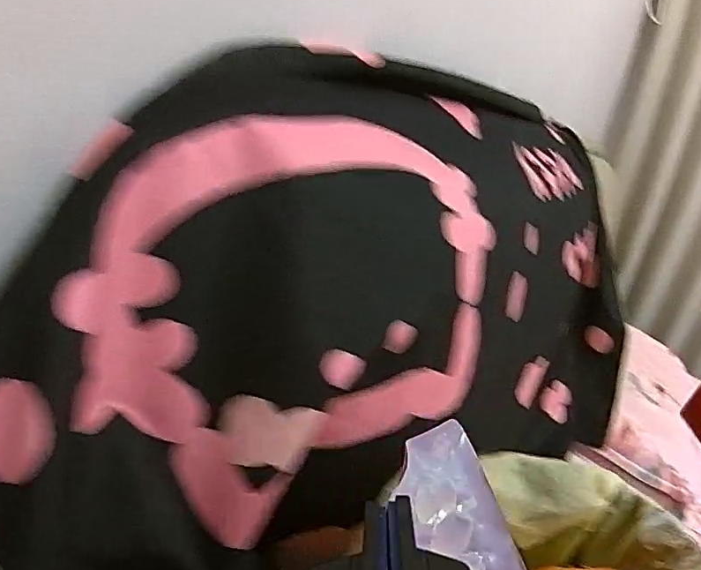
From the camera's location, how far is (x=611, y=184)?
1335 mm

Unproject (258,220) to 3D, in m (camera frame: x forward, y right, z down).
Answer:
(0.272, -0.046, -0.034)

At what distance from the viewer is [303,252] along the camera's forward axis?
28.2cm

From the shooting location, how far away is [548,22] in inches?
29.14

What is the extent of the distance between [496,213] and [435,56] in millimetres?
178

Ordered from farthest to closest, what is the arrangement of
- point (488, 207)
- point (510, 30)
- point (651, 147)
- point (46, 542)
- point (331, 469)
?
point (651, 147), point (510, 30), point (488, 207), point (331, 469), point (46, 542)

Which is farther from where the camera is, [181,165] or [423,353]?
[423,353]

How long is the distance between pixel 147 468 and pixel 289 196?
156mm

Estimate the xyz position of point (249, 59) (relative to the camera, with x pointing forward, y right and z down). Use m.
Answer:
(0.296, -0.059, -0.134)

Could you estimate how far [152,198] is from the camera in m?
0.238

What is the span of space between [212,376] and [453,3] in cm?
42.9

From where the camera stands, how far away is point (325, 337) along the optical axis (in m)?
0.283

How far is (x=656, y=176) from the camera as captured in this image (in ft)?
5.584

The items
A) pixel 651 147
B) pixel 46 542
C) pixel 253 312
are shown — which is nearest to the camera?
pixel 46 542

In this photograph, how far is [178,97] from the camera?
0.261 m

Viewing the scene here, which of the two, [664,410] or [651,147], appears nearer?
[664,410]

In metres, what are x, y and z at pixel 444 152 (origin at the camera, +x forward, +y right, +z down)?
(0.412, 0.072, -0.105)

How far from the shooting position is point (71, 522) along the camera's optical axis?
20.3 centimetres

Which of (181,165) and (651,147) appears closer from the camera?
(181,165)

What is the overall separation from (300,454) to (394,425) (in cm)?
6.7

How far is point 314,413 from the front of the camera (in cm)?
27.8

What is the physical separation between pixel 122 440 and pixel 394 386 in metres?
0.163

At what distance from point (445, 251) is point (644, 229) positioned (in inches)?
68.67
